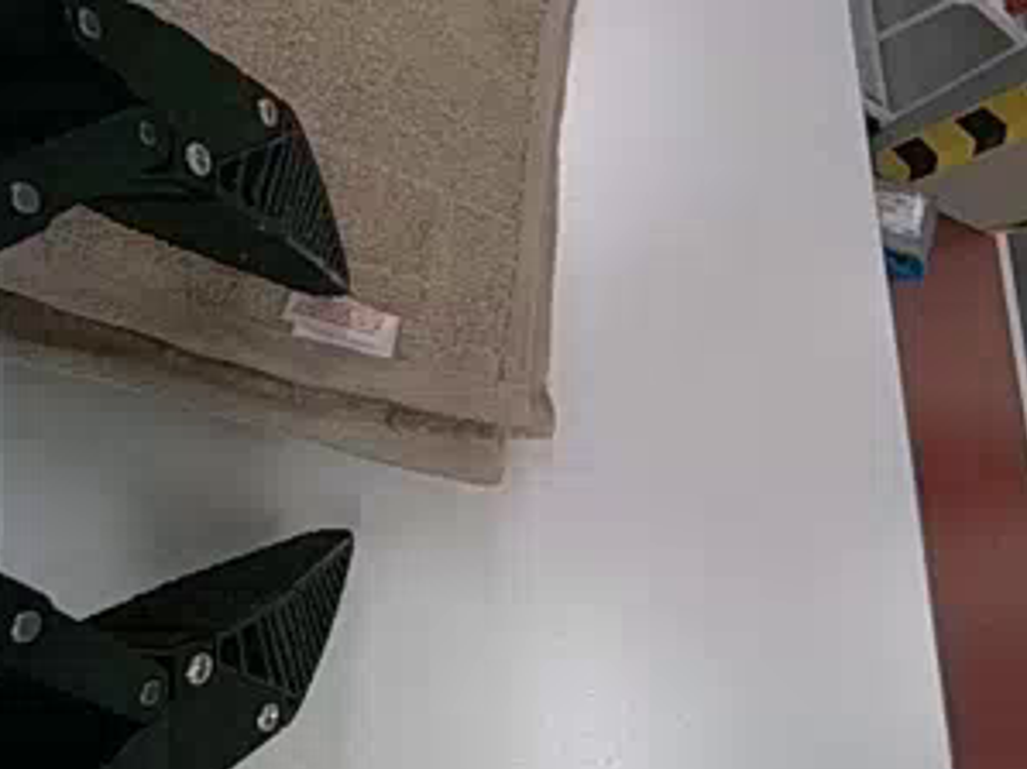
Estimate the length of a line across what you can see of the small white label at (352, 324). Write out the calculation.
Real size ≈ 3.1 cm
Endpoints: (287, 307), (397, 336)
Apparent size = √((397 − 287)² + (336 − 307)²) = 114 px
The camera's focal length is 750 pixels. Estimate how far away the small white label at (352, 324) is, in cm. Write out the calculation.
Distance = focal length × real size / apparent size = 750 × 3.1 / 114 = 20.4 cm
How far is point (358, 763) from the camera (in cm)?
20.4
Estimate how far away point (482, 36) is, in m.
0.255
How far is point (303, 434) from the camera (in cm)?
21.0
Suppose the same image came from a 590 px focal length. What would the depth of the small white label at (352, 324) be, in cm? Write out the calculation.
Distance = focal length × real size / apparent size = 590 × 3.1 / 114 = 16.0 cm
